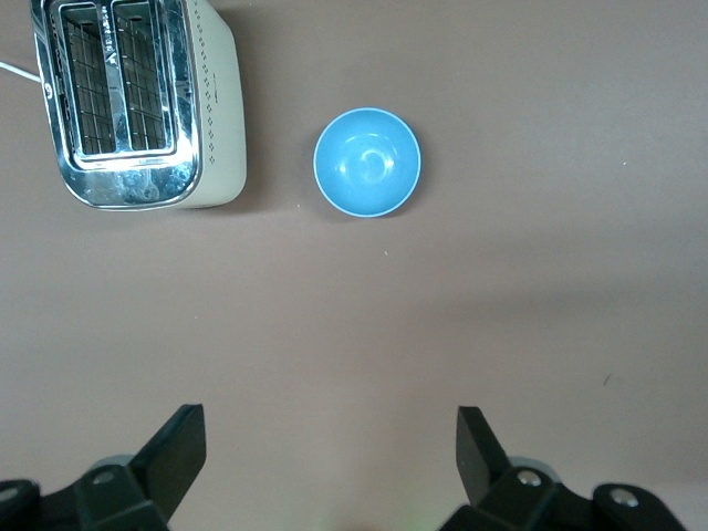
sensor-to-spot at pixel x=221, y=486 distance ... 27 inches
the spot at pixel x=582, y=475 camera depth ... 25 inches
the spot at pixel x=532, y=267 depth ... 24 inches
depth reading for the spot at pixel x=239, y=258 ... 24 inches
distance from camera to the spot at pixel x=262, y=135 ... 23 inches
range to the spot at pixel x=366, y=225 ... 24 inches
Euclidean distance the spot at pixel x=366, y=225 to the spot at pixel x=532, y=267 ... 9 inches
